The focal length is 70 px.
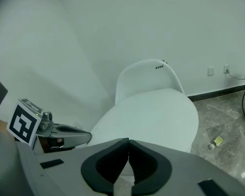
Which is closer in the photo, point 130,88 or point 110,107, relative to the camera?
point 130,88

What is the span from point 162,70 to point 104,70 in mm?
663

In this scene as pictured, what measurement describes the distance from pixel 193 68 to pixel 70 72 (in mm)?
1142

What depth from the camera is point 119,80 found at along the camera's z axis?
0.49 meters

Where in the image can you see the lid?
[149, 118]

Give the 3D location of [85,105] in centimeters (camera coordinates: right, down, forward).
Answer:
(-36.0, 7.2, 68.5)

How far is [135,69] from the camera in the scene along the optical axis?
1.449ft

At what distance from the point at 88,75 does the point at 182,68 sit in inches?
37.93

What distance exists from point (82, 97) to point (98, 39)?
2.021ft

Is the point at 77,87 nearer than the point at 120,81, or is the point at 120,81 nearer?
the point at 120,81

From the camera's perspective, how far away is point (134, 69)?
0.44 metres

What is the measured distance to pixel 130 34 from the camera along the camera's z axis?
560 mm

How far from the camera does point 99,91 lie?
0.89m

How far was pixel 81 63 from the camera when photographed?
729mm

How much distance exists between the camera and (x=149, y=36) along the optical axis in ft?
1.70

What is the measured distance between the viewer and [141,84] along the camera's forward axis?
1.477 ft

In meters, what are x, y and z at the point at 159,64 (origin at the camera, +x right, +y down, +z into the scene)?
(0.204, -0.193, 0.368)

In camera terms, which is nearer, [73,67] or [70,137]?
[70,137]
